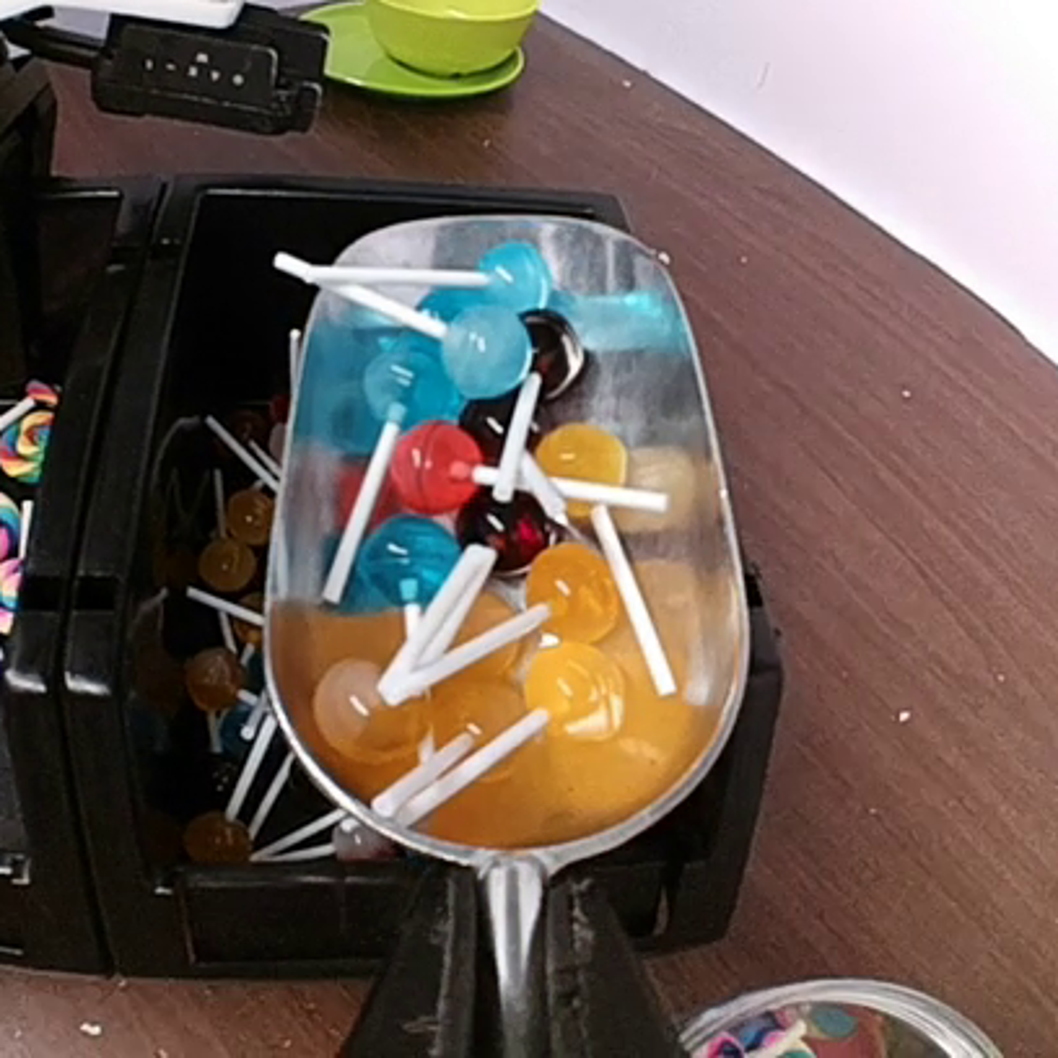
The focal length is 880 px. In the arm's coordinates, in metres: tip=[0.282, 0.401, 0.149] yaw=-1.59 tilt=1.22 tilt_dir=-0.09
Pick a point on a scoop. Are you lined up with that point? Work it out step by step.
Scoop: pixel (636, 390)
Going straight down, the gripper lands at: (512, 901)
Error right in the image ≈ 0.018 m
Error up in the image ≈ 0.073 m
Image right, in the arm's axes = (cos(yaw), sin(yaw)) = (cos(-1.59), sin(-1.59)) = (-0.019, -1.000)
Image up, in the arm's axes = (-sin(yaw), cos(yaw)) = (1.000, -0.019)
Move = error right × image right + error up × image up = 0.018 × (-0.019, -1.000) + 0.073 × (1.000, -0.019) = (0.073, -0.019) m
New position = tip + move = (0.282, 0.401) + (0.073, -0.019) = (0.355, 0.382) m
Distance to move = √(0.073² + (-0.019)²) = 0.075 m
Lined up (within 0.02 m)? 0.075 ≥ 0.02, so no
